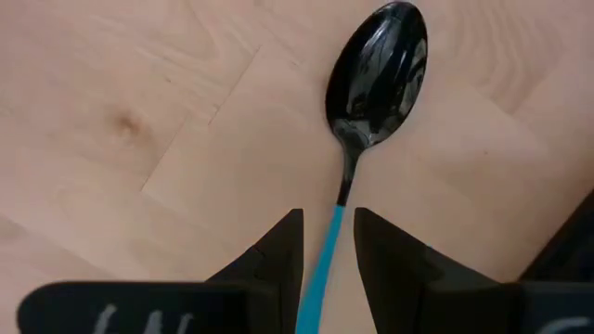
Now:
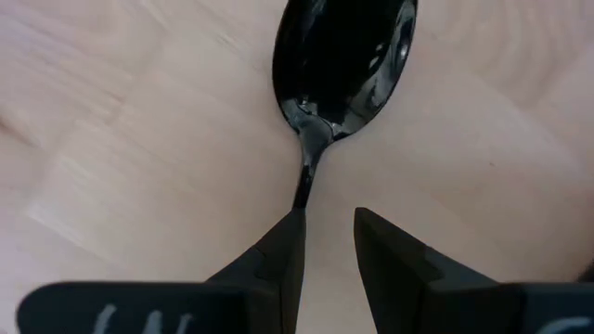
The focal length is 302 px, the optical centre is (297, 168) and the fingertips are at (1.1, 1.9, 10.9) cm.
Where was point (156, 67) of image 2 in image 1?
[244, 83]
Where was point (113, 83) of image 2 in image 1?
[213, 96]
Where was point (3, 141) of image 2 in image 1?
[133, 137]
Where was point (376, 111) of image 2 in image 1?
[401, 121]
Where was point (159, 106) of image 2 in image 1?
[244, 113]
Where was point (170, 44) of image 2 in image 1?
[255, 66]
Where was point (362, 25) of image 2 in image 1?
[390, 60]
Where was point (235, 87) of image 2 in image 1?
[300, 101]
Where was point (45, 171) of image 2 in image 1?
[160, 159]
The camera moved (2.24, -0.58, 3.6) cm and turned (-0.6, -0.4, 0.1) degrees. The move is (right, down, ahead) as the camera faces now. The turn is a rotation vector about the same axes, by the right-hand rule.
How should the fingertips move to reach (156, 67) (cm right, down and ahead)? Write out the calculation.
In image 1: (244, 83)
Lens distortion: small
Corrected for the turn = (244, 83) rotated by (0.6, 0.4, -0.1) degrees = (246, 80)
Parallax in x = 246 − 156 = 90 px
Pixels from centre = 246 − 297 = -51 px
Depth = (focal length × move right − pixels from centre × move ahead) / parallax = (302 × 2.24 − (-51) × 3.6) / 90 = (676.48 − (-183.6)) / 90 = 860.08 / 90 = 9.6 cm
Right of the camera = (x − centre x) × depth / focal length = (156 − 297) × 9.6 / 302 = -4.5 cm
Down from the camera = (y − centre y) × depth / focal length = (67 − 168) × 9.6 / 302 = -3.2 cm
From the fingertips = (right, down, depth) − fingertips = (-4.5, -3.2, 9.6) − (1.1, 1.9, 10.9) = (-5.6, -5.1, -1.3) cm
Would the fingertips close on that exact spot? no
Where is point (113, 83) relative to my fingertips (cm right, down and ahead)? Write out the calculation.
In image 1: (213, 96)
Lens distortion: small
Corrected for the turn = (213, 96) rotated by (0.6, 0.4, -0.1) degrees = (215, 93)
Parallax in x = 215 − 113 = 102 px
Pixels from centre = 215 − 297 = -82 px
Depth = (focal length × move right − pixels from centre × move ahead) / parallax = (302 × 2.24 − (-82) × 3.6) / 102 = (676.48 − (-295.2)) / 102 = 971.68 / 102 = 9.5 cm
Right of the camera = (x − centre x) × depth / focal length = (113 − 297) × 9.5 / 302 = -5.8 cm
Down from the camera = (y − centre y) × depth / focal length = (83 − 168) × 9.5 / 302 = -2.7 cm
From the fingertips = (right, down, depth) − fingertips = (-5.8, -2.7, 9.5) − (1.1, 1.9, 10.9) = (-6.9, -4.6, -1.4) cm
Would the fingertips close on that exact spot? no
